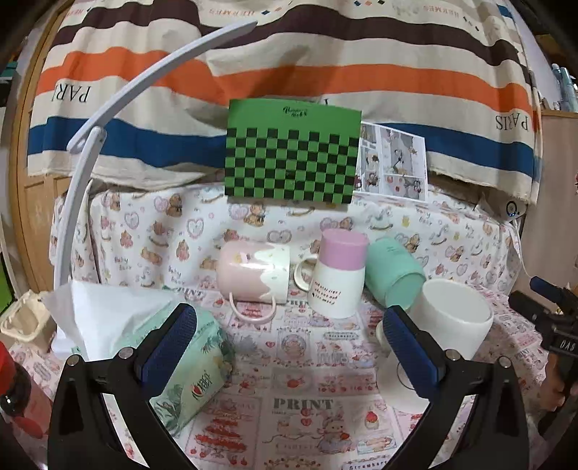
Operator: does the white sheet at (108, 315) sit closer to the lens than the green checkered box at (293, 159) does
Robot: yep
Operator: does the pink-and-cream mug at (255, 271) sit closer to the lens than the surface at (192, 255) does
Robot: yep
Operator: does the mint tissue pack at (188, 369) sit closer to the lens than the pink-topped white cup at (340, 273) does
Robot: yep
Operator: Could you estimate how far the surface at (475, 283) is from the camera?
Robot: 38 cm, roughly.
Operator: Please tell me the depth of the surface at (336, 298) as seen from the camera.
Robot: Looks like 28 cm.
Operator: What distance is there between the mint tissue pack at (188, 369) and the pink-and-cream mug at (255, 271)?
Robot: About 15 cm, straight-line.
